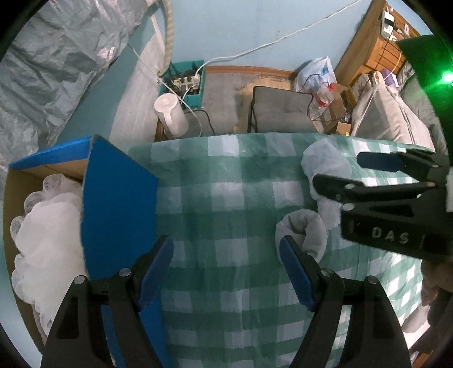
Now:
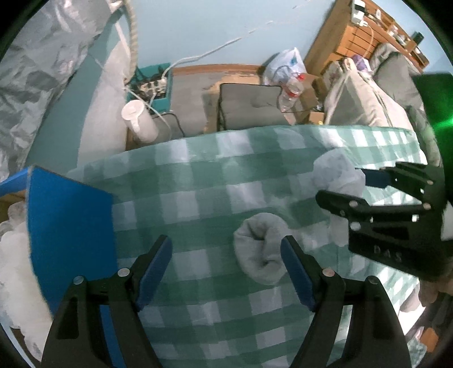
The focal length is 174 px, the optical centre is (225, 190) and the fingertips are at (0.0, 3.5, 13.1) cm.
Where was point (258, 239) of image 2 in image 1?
[298, 233]
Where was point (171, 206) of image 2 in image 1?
[219, 195]
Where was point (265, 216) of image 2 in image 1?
[306, 212]
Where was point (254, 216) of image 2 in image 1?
[296, 212]
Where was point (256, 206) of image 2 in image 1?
[296, 204]
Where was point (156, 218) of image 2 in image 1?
[202, 205]
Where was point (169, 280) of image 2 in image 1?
[208, 266]
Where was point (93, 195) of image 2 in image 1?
[142, 175]
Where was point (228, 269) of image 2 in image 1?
[265, 259]
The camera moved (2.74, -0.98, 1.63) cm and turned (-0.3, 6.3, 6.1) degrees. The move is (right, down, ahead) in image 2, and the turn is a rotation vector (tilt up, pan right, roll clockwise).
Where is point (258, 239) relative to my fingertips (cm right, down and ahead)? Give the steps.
In image 1: (298, 233)
Lens distortion: too large to triangulate
Depth ≈ 14.6 cm
Right of the camera ≈ 2.9 cm
Down from the camera ≈ 4.4 cm
Offset = (right, down, depth) - fingertips = (2.9, 4.4, 14.6) - (0.0, 3.5, 13.1) = (2.9, 0.9, 1.5) cm
Between the fingers? maybe
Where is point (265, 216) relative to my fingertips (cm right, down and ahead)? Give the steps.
In image 1: (306, 212)
Lens distortion: too large to triangulate
Depth ≈ 14.5 cm
Right of the camera ≈ 3.5 cm
Down from the camera ≈ 2.3 cm
Offset = (right, down, depth) - fingertips = (3.5, 2.3, 14.5) - (0.0, 3.5, 13.1) = (3.5, -1.2, 1.4) cm
Between the fingers? no
